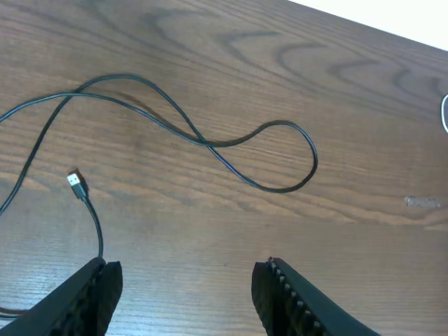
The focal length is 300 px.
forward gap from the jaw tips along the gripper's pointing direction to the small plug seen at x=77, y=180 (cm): 24.7
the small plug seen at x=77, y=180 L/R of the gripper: left
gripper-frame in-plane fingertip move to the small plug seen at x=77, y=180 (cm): left by 13.3, down by 10.1
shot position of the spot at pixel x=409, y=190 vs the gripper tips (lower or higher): higher
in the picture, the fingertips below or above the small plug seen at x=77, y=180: below
